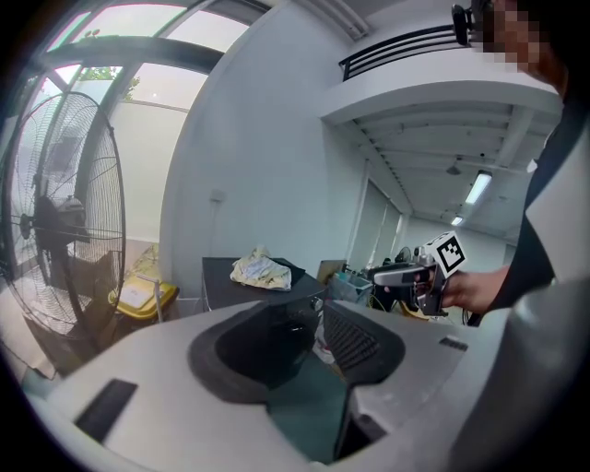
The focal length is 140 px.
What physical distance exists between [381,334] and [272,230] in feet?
4.099

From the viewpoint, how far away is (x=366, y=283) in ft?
6.013

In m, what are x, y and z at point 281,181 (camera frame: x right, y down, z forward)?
(-0.125, -0.486, 1.212)

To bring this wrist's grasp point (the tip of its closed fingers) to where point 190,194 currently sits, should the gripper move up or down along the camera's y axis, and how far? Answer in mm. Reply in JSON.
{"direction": "up", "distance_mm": 336}

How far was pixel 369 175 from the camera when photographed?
2.115m

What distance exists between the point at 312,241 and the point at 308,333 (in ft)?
3.519

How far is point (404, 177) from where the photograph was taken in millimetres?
2513

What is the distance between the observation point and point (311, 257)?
168.1 centimetres

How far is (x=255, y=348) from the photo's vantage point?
76 mm

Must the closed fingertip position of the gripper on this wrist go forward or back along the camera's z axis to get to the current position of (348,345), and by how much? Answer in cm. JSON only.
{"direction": "back", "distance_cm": 4.2}

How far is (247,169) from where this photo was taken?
1.012 meters

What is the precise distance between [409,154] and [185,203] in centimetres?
296.8

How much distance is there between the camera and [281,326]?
53.7cm

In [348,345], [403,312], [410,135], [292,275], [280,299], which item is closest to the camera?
[348,345]

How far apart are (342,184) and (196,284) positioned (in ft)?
6.430

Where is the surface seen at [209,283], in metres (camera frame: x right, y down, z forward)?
(-0.363, 0.209, 0.516)

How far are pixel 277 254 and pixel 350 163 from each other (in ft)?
5.304

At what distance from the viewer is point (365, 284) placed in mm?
1833

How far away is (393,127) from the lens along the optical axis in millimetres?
1308

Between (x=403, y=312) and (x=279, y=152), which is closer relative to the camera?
(x=279, y=152)

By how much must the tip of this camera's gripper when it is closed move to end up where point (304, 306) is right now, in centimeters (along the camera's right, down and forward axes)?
(3.6, 28.8, 50.0)

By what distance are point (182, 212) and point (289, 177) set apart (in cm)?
94.3

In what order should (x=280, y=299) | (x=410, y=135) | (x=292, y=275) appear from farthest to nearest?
(x=410, y=135), (x=292, y=275), (x=280, y=299)

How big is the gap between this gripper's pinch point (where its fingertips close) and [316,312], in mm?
694

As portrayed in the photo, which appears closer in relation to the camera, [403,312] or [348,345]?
[348,345]

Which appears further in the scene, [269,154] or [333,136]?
[333,136]

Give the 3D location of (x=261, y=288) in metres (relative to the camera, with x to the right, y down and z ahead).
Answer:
(-0.154, 0.245, 0.597)
